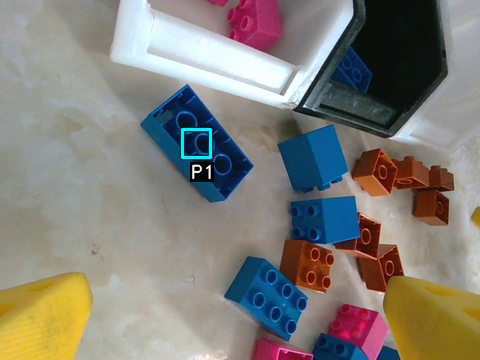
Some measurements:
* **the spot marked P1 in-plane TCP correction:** left by 0.025m, up by 0.015m
